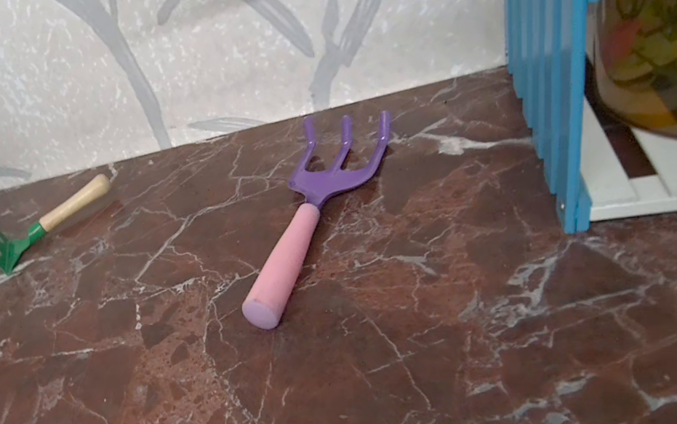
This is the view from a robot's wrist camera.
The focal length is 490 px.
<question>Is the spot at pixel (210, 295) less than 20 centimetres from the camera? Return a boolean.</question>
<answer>False</answer>
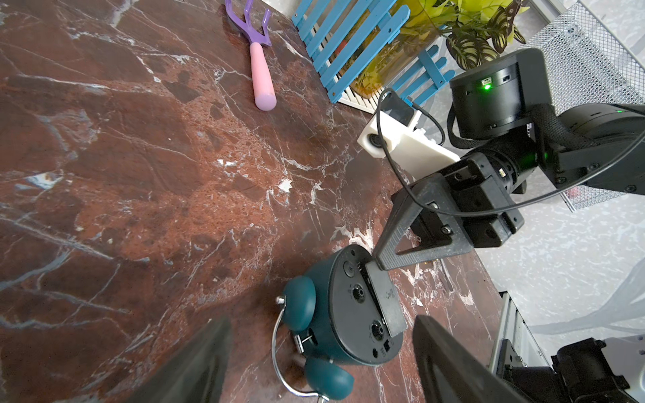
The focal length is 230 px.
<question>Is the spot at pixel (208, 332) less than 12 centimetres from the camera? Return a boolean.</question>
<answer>True</answer>
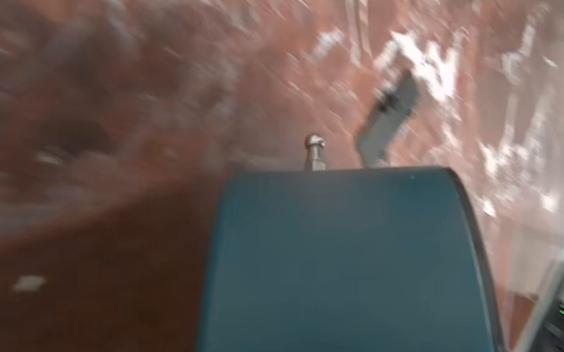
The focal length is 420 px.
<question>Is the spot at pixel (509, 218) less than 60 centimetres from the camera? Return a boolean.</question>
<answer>True</answer>
